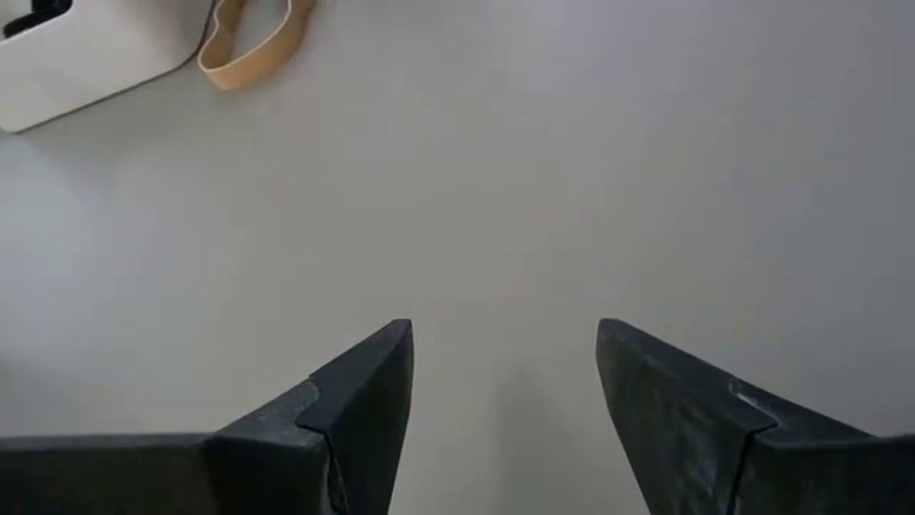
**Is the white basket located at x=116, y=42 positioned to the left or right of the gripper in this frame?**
left

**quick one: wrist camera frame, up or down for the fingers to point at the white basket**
up

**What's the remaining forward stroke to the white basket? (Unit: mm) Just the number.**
233

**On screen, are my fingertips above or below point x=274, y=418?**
above

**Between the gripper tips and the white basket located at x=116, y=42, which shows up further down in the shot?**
the gripper tips

